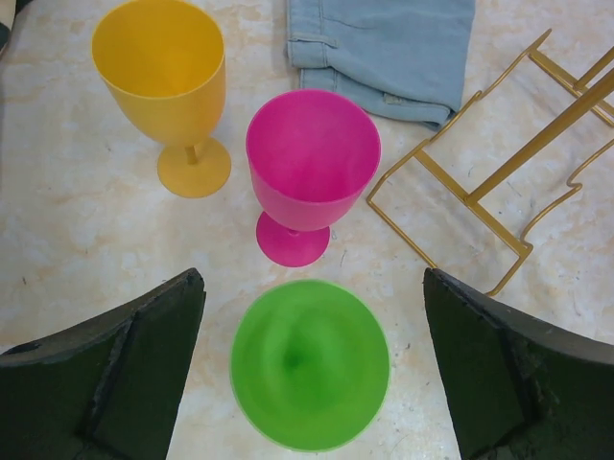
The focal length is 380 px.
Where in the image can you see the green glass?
(308, 362)

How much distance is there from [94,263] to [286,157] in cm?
21.0

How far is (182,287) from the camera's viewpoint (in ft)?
0.416

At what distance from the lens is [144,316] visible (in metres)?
0.098

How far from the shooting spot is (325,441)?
182 mm

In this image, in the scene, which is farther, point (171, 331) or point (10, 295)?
point (10, 295)

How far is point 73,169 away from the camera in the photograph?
0.375 metres

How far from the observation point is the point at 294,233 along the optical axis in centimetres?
37.6

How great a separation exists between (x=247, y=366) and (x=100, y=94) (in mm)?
361

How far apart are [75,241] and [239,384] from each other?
0.259 meters

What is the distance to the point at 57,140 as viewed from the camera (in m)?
0.383

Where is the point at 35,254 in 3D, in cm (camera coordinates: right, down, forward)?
(-25.6, 2.2, 34.3)

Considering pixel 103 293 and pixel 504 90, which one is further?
pixel 504 90

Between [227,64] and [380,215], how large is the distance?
0.253m

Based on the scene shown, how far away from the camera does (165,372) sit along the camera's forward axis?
11.2 cm

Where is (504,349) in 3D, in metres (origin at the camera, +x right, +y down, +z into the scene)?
(0.045, 0.028, 0.086)

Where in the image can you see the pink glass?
(314, 164)

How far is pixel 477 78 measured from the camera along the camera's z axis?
48.8cm

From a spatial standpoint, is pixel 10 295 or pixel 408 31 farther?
pixel 408 31
